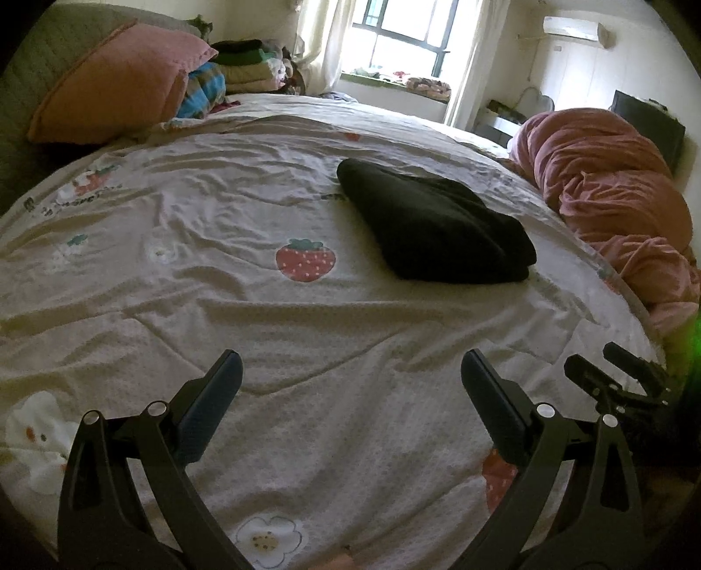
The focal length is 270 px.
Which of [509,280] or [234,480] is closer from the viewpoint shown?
[234,480]

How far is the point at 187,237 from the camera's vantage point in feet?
0.809

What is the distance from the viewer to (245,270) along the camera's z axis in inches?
8.88

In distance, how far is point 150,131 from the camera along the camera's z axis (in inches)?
17.01

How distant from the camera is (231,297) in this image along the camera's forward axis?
195 millimetres

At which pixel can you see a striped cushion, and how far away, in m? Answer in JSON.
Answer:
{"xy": [202, 88], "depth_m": 0.569}

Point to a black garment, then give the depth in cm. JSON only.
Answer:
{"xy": [434, 228], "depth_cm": 24.0}

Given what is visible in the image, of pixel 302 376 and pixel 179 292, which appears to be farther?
pixel 179 292

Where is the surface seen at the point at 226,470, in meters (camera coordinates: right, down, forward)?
(-0.062, 0.096, 0.101)

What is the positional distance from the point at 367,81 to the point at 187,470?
307.3 cm

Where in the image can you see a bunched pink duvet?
[614, 197]

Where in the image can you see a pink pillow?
(118, 83)

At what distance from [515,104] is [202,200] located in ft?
12.043

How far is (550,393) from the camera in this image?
6.59 inches

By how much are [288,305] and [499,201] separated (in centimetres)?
49.8

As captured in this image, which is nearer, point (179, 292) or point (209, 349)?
point (209, 349)

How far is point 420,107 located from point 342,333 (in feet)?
10.204

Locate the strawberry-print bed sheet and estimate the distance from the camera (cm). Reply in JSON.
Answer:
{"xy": [219, 281], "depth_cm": 20.7}

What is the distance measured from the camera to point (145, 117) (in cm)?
41.0

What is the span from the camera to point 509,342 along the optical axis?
0.205 m

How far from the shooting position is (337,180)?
422mm

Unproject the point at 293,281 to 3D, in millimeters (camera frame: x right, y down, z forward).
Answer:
(-48, 1, 224)
